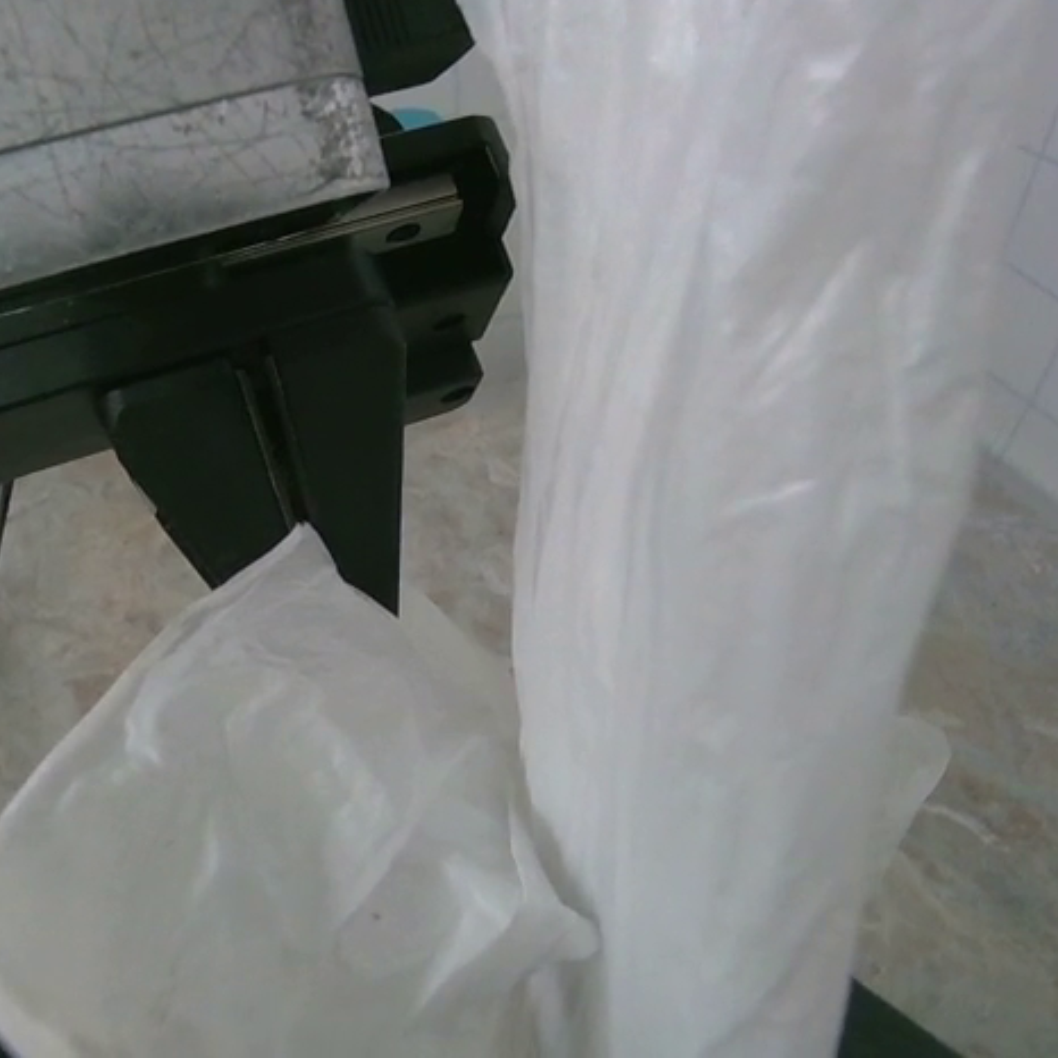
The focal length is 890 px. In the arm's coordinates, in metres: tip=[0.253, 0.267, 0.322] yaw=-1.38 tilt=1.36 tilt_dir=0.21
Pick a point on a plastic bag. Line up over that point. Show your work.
Plastic bag: pixel (271, 859)
Spot straight below the gripper: (418, 838)
Gap right in the picture ≈ -0.013 m
Gap up in the picture ≈ -0.010 m
Picture right, in the arm's axes = (cos(yaw), sin(yaw)) = (cos(-1.38), sin(-1.38)) = (0.190, -0.982)
Picture up, in the arm's axes = (-sin(yaw), cos(yaw)) = (0.982, 0.190)
Move = gap right × picture right + gap up × picture up = -0.013 × (0.190, -0.982) + (-0.010) × (0.982, 0.190) = (-0.012, 0.011) m
Goal = tip + move = (0.253, 0.267) + (-0.012, 0.011) = (0.241, 0.278) m
Distance to move = √((-0.012)² + 0.011²) = 0.016 m
Lined up already (within 0.02 m)? 0.016 < 0.02, so yes
